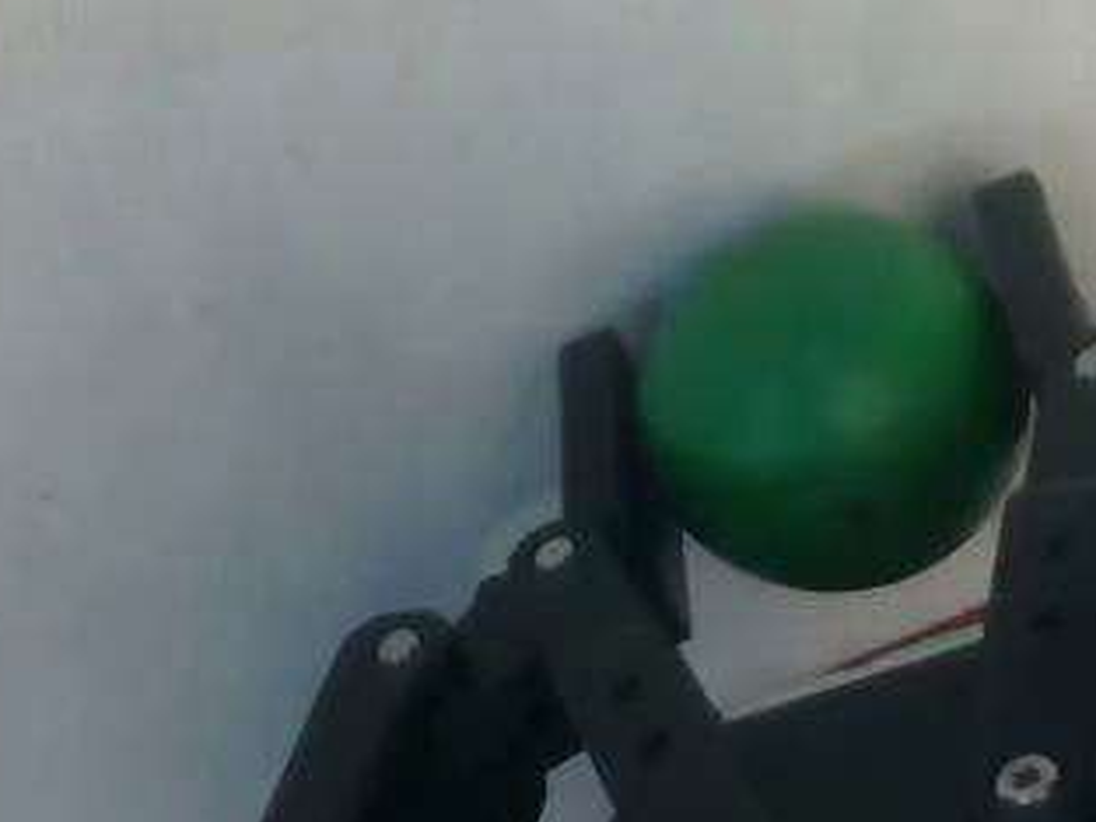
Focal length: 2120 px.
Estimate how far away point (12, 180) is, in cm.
24.7
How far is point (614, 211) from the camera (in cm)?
25.5
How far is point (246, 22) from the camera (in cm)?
23.7
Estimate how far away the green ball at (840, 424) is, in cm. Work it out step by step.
True size ≈ 4.5 cm
Edges: (764, 220), (899, 580)
Size in the image = √((899 − 764)² + (580 − 220)²) = 384 px
Distance from the camera = focal length × true size ÷ size in the image = 2120 × 4.5 ÷ 384 = 24.8 cm
